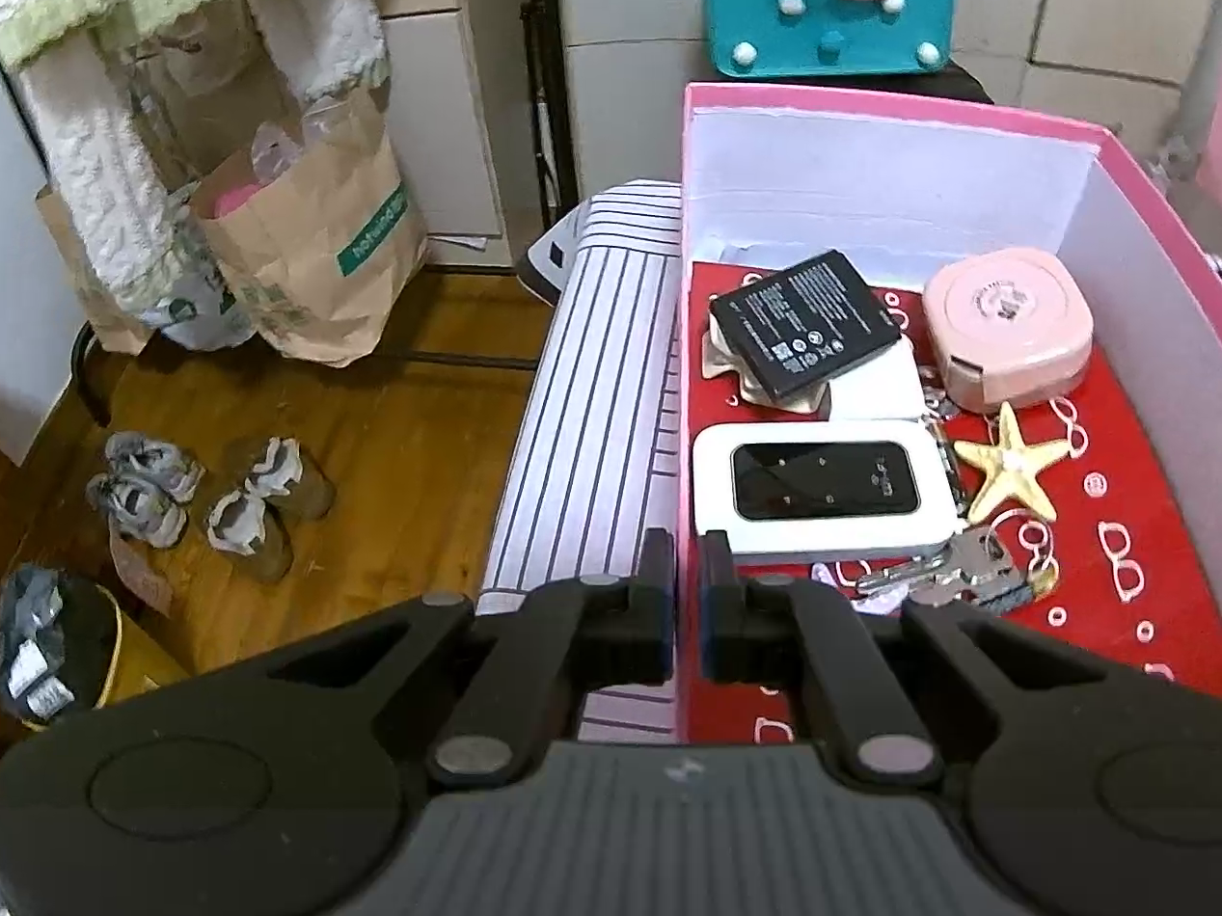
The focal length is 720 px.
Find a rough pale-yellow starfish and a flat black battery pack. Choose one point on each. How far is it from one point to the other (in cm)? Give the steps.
Rough pale-yellow starfish: pixel (1014, 466), depth ≈ 26.3 cm
Flat black battery pack: pixel (806, 326), depth ≈ 28.1 cm
Offset in the image plane ≈ 10.0 cm
Depth offset = 28.1 − 26.3 = 1.8 cm
Distance = √(offset in the image plane² + depth offset²) = √(10.0² + 1.8²) = 10.2 cm
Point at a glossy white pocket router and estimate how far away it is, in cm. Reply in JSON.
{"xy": [821, 495], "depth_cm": 25.6}
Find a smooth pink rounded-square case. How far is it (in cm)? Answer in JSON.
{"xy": [1009, 338], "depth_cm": 28.1}
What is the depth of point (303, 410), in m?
1.17
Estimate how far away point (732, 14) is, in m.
0.74
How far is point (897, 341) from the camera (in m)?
0.29
